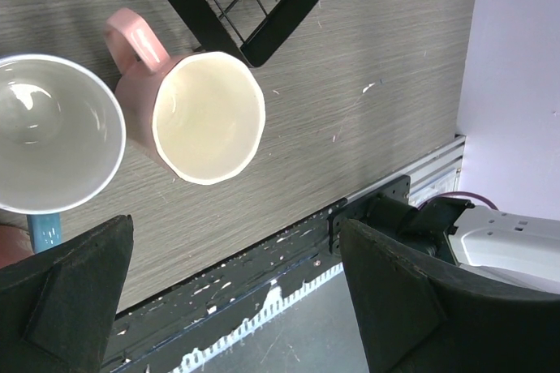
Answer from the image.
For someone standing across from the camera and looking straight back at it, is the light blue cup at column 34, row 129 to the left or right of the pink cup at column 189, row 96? right
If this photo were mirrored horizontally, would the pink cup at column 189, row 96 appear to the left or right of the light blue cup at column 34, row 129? left
